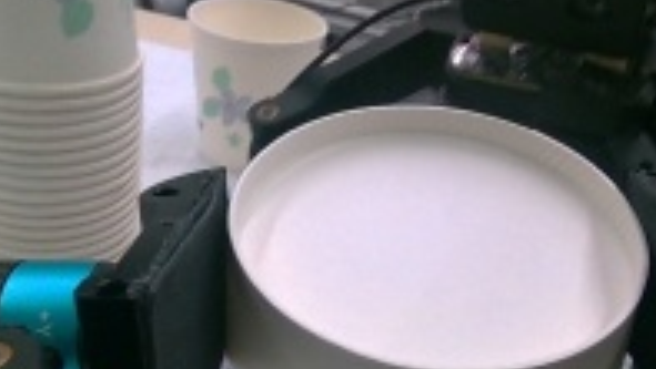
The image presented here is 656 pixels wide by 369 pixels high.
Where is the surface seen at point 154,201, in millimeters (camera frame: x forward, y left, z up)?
(92, 22, -2)

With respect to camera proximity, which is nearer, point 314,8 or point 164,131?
point 164,131

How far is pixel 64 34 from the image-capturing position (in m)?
0.246

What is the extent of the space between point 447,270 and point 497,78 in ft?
0.317

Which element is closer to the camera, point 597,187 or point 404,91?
point 597,187

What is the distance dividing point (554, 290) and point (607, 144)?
0.300 feet

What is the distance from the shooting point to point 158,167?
0.399 meters

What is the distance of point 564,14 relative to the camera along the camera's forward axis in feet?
0.513

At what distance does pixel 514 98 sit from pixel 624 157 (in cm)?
2.9

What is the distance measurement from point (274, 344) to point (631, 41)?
11.6cm

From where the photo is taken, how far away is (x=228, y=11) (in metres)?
0.404

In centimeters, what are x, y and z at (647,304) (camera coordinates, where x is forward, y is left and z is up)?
(9.2, -4.2, -1.6)

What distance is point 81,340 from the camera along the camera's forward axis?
0.073 meters

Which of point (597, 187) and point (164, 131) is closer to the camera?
point (597, 187)

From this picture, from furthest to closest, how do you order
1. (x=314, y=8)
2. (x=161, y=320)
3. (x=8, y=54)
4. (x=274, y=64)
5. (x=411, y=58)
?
(x=314, y=8) > (x=274, y=64) > (x=8, y=54) > (x=411, y=58) > (x=161, y=320)

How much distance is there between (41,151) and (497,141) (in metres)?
0.201

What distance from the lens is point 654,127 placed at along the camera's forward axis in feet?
0.564

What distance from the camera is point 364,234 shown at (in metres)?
0.090

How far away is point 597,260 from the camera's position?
8.8cm

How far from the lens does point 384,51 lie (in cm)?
18.2

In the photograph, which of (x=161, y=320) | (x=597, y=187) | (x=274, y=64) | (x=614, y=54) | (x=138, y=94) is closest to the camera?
(x=161, y=320)

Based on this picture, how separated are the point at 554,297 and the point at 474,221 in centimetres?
1.5

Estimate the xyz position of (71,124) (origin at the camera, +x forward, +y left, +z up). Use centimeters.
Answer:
(26.1, 9.0, 2.1)
